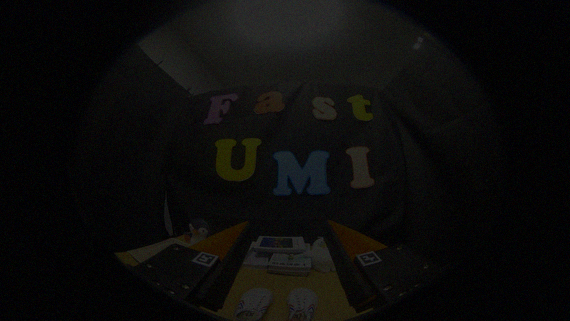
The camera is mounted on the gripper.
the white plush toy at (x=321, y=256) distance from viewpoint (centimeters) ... 47
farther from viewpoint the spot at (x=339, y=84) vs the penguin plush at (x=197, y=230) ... spot at (x=339, y=84)
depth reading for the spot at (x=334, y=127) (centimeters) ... 98
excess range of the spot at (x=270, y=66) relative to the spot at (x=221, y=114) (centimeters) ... 80
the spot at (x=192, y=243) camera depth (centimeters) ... 50
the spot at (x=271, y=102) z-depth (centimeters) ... 105
